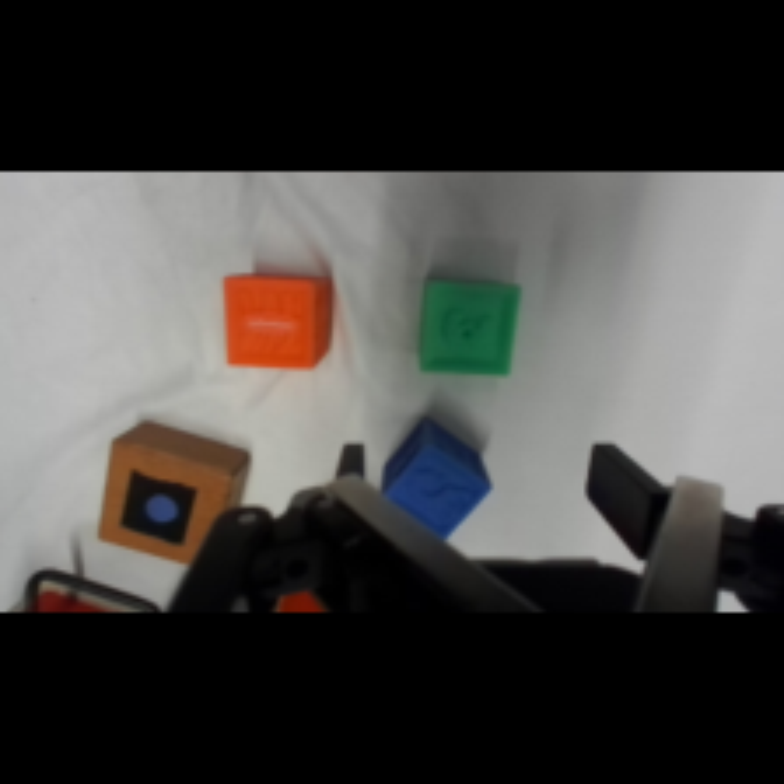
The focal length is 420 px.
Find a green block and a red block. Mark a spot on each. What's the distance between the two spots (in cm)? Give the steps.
Green block: pixel (467, 327), depth ≈ 25.8 cm
Red block: pixel (278, 320), depth ≈ 25.7 cm
Difference across the image ≈ 11.5 cm
Depth difference = 25.8 - 25.7 = 0.1 cm
Distance = √(difference across the image² + depth difference²) = √(11.5² + 0.1²) = 11.5 cm
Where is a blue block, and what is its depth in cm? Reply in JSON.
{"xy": [435, 477], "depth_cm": 28.4}
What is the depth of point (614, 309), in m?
0.299
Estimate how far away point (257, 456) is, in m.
0.337
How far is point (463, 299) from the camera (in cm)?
25.4
